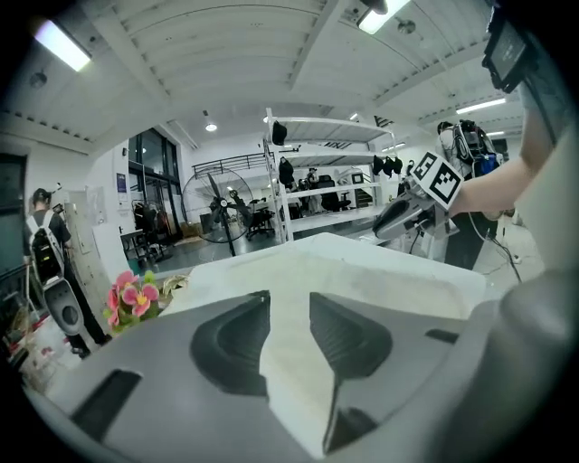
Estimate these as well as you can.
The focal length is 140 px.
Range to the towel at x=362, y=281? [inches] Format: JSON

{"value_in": 11}

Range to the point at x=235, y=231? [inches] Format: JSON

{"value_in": 57}

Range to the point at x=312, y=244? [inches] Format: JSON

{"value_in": 24}

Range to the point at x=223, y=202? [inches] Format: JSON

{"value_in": 49}

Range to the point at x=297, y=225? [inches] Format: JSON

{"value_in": 64}

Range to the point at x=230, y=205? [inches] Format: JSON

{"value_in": 53}

